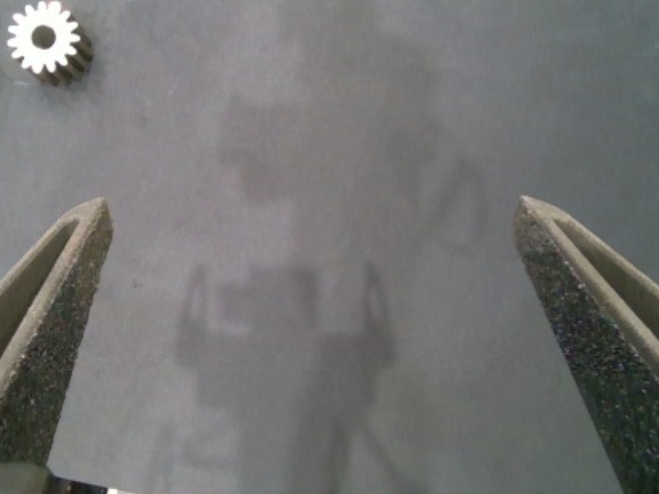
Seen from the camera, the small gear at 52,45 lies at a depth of 32 cm.
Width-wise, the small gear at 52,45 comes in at 4 cm.
